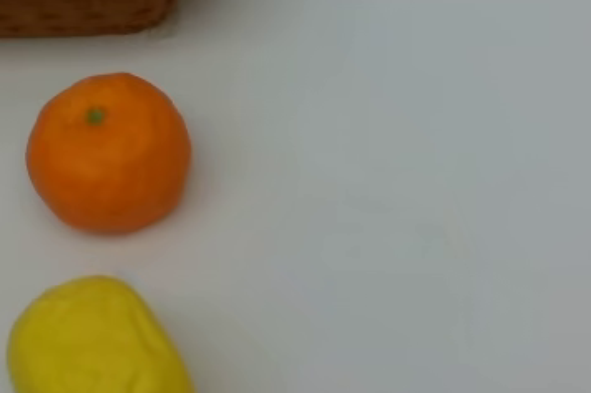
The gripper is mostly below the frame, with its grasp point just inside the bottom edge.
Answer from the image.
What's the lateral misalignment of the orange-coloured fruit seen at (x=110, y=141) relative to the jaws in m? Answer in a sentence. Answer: My estimate is 0.052 meters left.
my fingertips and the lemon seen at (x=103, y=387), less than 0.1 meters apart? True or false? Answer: false
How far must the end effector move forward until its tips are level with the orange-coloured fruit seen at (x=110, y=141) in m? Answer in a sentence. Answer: It's 0.286 meters.
